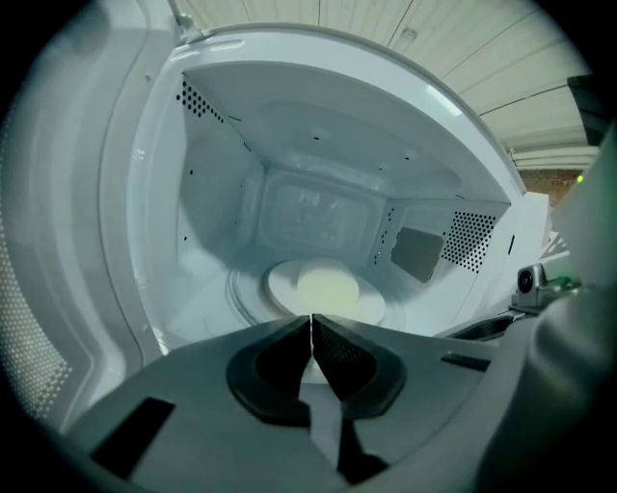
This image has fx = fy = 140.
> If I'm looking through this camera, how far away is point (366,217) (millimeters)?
324 millimeters
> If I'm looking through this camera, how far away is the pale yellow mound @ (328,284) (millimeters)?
161 millimeters
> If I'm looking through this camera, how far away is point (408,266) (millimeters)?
217 millimeters
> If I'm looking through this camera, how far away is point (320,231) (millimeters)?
334 millimeters
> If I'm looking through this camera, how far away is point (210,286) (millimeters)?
141 millimeters
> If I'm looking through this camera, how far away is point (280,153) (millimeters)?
194 millimeters
